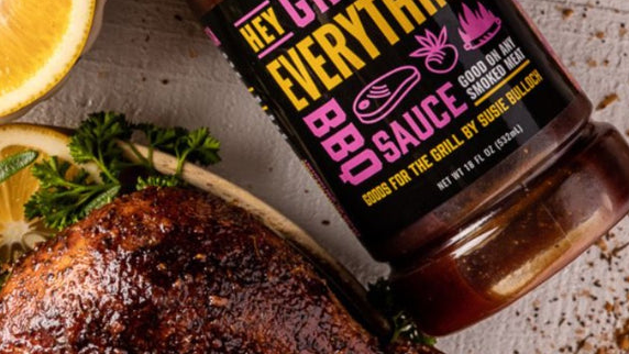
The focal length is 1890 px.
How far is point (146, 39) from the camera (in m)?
0.54
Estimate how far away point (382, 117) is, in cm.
46.6
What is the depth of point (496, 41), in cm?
47.0
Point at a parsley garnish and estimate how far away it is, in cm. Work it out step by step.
Pixel: (112, 165)
Endpoints: (24, 208), (207, 130)
Span in pixels = sqrt((207 - 24)**2 + (208 - 130)**2) = 199 px
Real span ~ 5.2 cm
Depth = focal length * real span / span in pixels = 1890 * 5.2 / 199 = 49.4 cm
